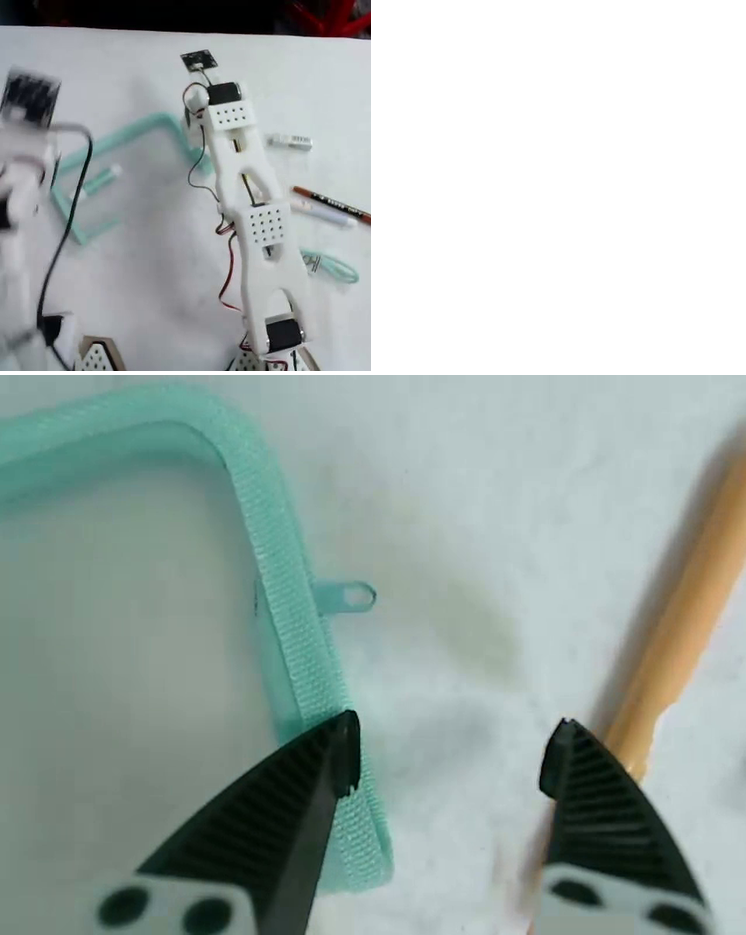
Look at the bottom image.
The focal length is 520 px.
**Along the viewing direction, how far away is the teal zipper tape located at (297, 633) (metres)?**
About 0.134 metres.

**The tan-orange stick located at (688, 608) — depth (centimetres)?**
About 14.0 centimetres.

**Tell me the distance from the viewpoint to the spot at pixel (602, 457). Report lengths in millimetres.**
About 138 millimetres.

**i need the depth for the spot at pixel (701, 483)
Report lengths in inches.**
About 5.5 inches.

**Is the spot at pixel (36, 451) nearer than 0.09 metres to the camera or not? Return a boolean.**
False

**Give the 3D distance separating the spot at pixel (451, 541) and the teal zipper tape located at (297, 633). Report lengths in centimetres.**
About 4.9 centimetres.

